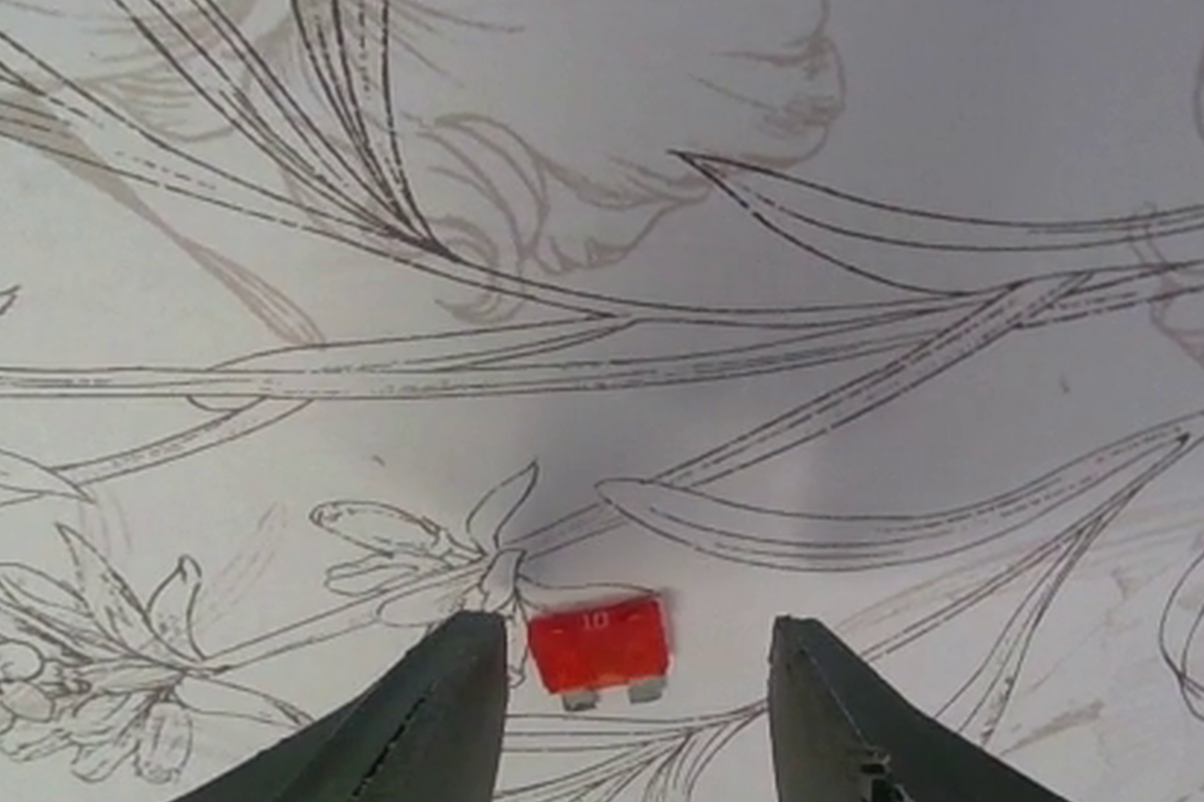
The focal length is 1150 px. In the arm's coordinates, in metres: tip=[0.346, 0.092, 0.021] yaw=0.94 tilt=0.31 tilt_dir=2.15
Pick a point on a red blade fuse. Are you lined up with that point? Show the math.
Red blade fuse: pixel (590, 651)
Where the gripper would land: (602, 579)
Error right in the picture ≈ -0.002 m
Error up in the picture ≈ -0.011 m
Picture right, in the arm's axes = (cos(yaw), sin(yaw)) = (cos(0.94), sin(0.94)) = (0.590, 0.808)
Picture up, in the arm's axes = (-sin(yaw), cos(yaw)) = (-0.808, 0.590)
Move = error right × picture right + error up × picture up = -0.002 × (0.590, 0.808) + (-0.011) × (-0.808, 0.590) = (0.008, -0.008) m
Goal = tip + move = (0.346, 0.092) + (0.008, -0.008) = (0.354, 0.084) m
Length of the move = √(0.008² + (-0.008)²) = 0.011 m
Lined up (within 0.02 m)? 0.011 < 0.02, so yes
